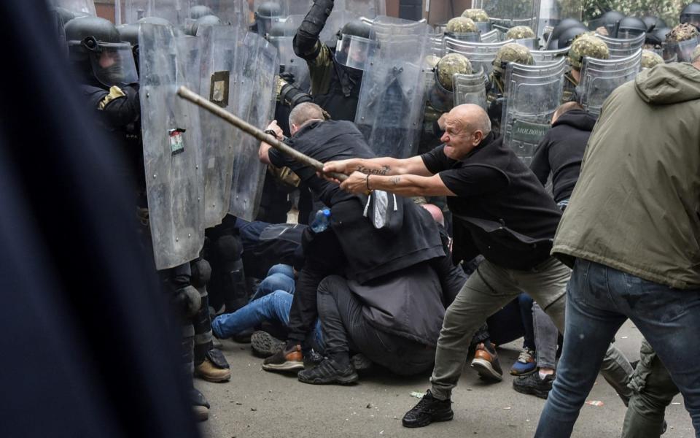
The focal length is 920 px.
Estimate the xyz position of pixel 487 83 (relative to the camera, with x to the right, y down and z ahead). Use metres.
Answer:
(1.03, -1.01, 6.92)

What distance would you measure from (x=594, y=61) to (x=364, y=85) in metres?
1.76

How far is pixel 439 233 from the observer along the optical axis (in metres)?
5.18

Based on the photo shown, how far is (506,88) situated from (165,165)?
315 centimetres

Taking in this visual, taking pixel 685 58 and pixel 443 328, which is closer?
pixel 443 328

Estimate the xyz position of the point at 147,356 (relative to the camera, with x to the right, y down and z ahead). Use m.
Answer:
(-0.16, 0.11, 0.73)

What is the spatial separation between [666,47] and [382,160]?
695 centimetres

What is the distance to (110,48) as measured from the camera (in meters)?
4.14

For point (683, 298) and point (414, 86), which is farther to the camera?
point (414, 86)

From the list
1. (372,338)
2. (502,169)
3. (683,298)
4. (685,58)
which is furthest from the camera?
(685,58)

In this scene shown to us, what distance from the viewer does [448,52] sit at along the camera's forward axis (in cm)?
762

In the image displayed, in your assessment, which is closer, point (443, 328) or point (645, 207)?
point (645, 207)

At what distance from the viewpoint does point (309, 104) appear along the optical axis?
550cm

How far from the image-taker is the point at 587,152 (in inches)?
120

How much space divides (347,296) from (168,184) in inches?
49.6

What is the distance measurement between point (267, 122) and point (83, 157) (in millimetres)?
4992

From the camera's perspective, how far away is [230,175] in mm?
5258

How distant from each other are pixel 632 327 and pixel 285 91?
280 cm

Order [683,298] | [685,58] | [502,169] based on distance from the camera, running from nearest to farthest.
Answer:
[683,298]
[502,169]
[685,58]

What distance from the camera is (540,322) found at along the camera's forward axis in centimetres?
482

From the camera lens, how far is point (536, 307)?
4848 mm

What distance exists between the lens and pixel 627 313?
2.91m

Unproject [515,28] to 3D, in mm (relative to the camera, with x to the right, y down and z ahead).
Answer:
(1808, -2079, 10062)
